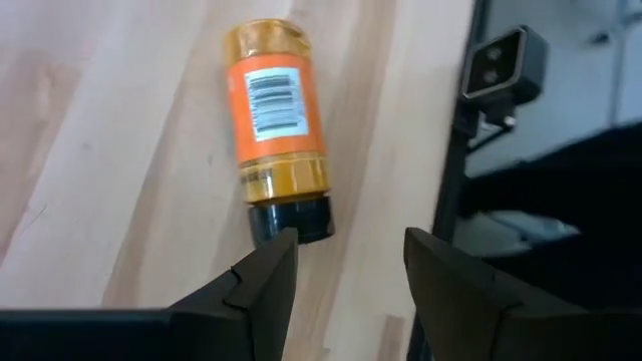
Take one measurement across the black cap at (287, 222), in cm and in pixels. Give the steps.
True span ~ 4.1 cm
Opposite edges: (250, 226), (332, 218)
Span in the image = sqrt((332 - 250)**2 + (226 - 218)**2) = 82 px
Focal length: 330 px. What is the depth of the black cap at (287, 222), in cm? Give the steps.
Depth = focal length * true span / span in the image = 330 * 4.1 / 82 = 16.5 cm
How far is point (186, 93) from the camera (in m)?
0.184
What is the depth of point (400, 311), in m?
0.223
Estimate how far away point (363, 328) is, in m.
0.211
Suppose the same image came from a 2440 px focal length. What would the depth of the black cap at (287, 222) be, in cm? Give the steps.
Depth = focal length * true span / span in the image = 2440 * 4.1 / 82 = 122.0 cm
